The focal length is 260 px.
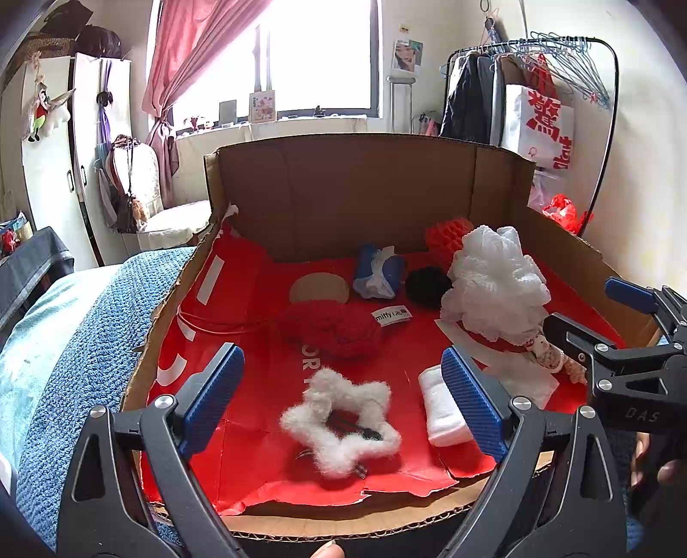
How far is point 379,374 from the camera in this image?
0.168 meters

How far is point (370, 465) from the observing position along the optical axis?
0.112m

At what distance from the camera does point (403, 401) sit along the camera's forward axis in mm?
149

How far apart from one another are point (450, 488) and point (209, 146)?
1994 millimetres

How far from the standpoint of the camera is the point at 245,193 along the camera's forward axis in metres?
0.246

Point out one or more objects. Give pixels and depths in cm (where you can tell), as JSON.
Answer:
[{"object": "bright window", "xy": [318, 56]}, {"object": "cardboard box", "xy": [365, 188], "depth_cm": 26.1}, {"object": "pink curtain", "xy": [171, 72]}, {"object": "white wardrobe", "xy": [56, 141]}, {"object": "plush toy", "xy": [43, 111]}]

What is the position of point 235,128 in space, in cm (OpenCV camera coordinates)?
(-71.0, -99.0, 149.6)

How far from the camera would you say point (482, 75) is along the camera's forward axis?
2.514ft

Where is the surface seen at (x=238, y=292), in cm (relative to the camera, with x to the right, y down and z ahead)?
(-8.6, 1.5, 21.0)

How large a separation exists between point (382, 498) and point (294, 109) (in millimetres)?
1932

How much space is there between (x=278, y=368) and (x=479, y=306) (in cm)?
14.8

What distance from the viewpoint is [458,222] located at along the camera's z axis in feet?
0.817

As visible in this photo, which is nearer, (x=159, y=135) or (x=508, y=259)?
(x=508, y=259)

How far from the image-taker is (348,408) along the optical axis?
134mm

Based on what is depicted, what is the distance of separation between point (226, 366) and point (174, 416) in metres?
0.032

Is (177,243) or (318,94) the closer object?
(177,243)

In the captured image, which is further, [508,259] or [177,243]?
[177,243]

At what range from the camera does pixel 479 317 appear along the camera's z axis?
0.174m
